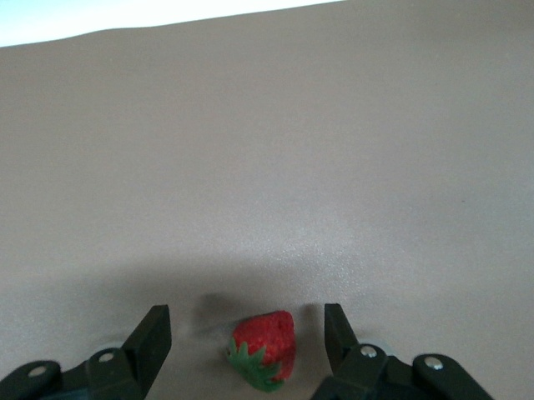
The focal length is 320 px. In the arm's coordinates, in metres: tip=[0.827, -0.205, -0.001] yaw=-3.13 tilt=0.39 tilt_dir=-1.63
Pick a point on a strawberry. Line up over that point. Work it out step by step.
Strawberry: at (262, 352)
Going straight down, the gripper lands at: (247, 318)
Offset right in the picture ≈ 0.007 m
Offset up in the picture ≈ -0.013 m
Picture right, in the arm's axes = (cos(yaw), sin(yaw)) = (cos(-3.13), sin(-3.13)) = (-1.000, -0.012)
Picture up, in the arm's axes = (-sin(yaw), cos(yaw)) = (0.012, -1.000)
Move = offset right · picture right + offset up · picture up = 0.007 · (-1.000, -0.012) + (-0.013) · (0.012, -1.000) = (-0.007, 0.013) m
New position = tip + move = (0.827, -0.205) + (-0.007, 0.013) = (0.820, -0.192) m
Distance to move = √((-0.007)² + 0.013²) = 0.015 m
Lined up already (within 0.02 m)? 0.015 < 0.02, so yes
